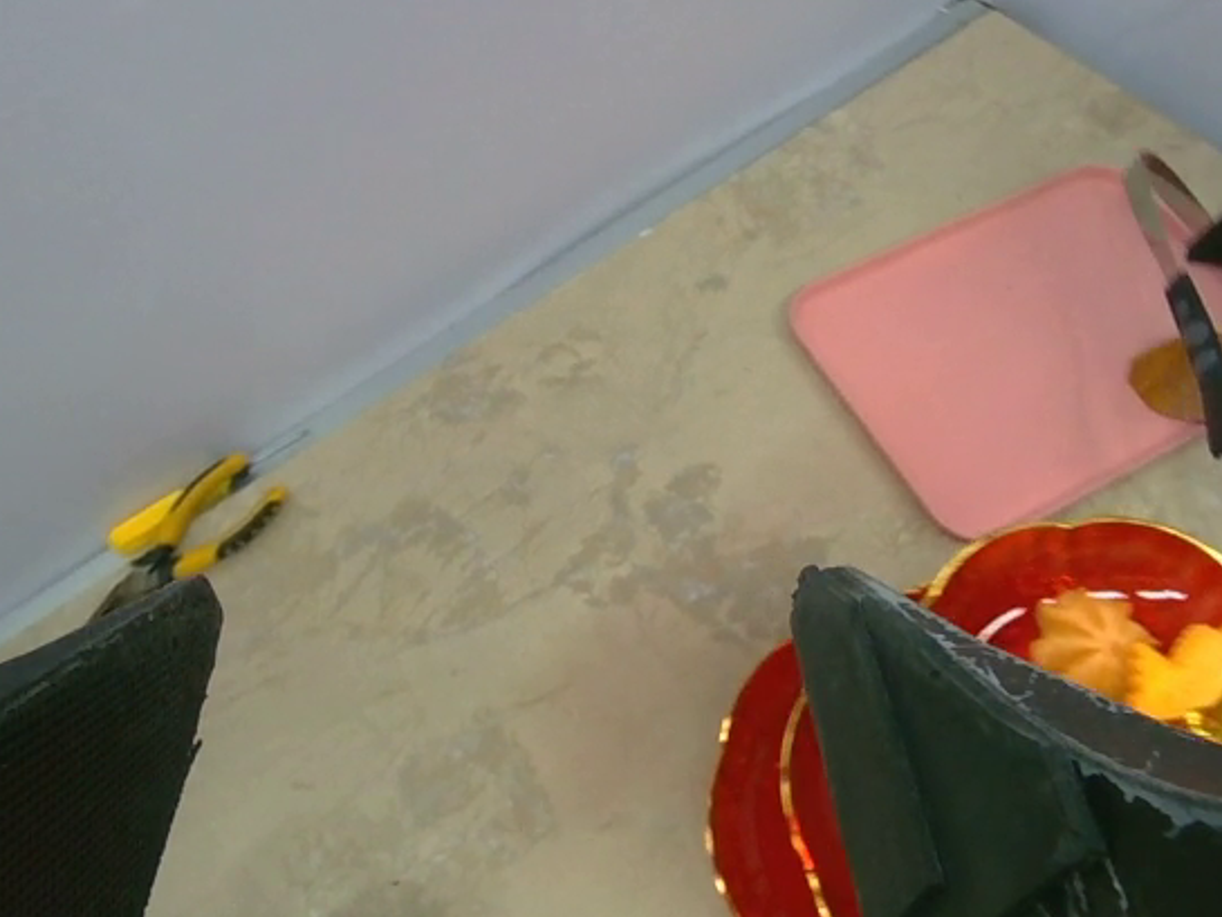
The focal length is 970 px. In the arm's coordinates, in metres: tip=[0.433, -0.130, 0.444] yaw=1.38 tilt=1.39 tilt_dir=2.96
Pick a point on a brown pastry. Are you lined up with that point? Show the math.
Brown pastry: pixel (1090, 631)
Going straight down, the gripper lands at: (593, 905)
Offset right in the image ≈ 0.181 m
Offset up in the image ≈ 0.060 m
Image right, in the arm's axes = (cos(yaw), sin(yaw)) = (cos(1.38), sin(1.38)) = (0.190, 0.982)
Image up, in the arm's axes = (-sin(yaw), cos(yaw)) = (-0.982, 0.190)
Move = offset right × image right + offset up × image up = 0.181 × (0.190, 0.982) + 0.060 × (-0.982, 0.190) = (-0.025, 0.189) m
Target = tip + move = (0.433, -0.130) + (-0.025, 0.189) = (0.408, 0.059) m
Length of the move = √((-0.025)² + 0.189²) = 0.191 m
Lined up (within 0.02 m)? 0.191 ≥ 0.02, so no
